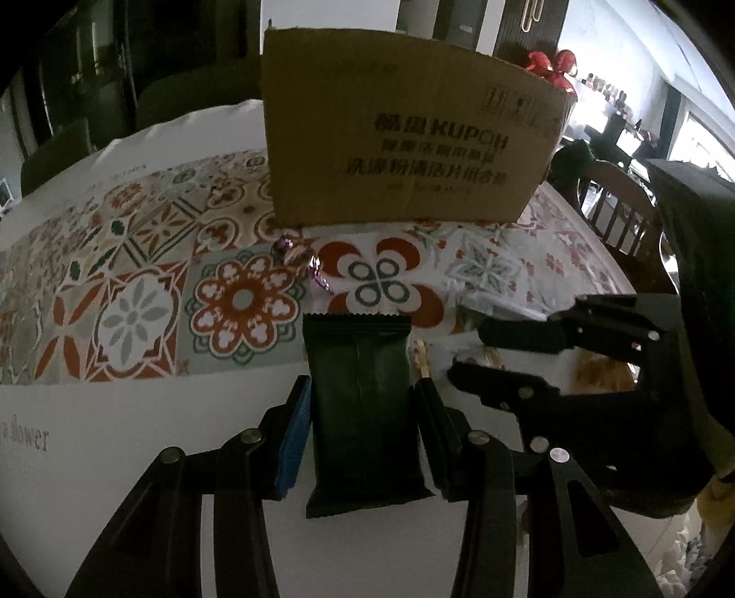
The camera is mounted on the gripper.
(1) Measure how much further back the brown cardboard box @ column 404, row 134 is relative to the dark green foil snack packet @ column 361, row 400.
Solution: ~4.4 cm
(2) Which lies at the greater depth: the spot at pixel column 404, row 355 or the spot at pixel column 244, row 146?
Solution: the spot at pixel column 244, row 146
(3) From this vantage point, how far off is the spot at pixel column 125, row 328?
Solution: ~14.7 cm
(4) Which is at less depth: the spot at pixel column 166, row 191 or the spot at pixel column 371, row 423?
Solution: the spot at pixel column 371, row 423
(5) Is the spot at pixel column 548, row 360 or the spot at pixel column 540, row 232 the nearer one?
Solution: the spot at pixel column 548, row 360
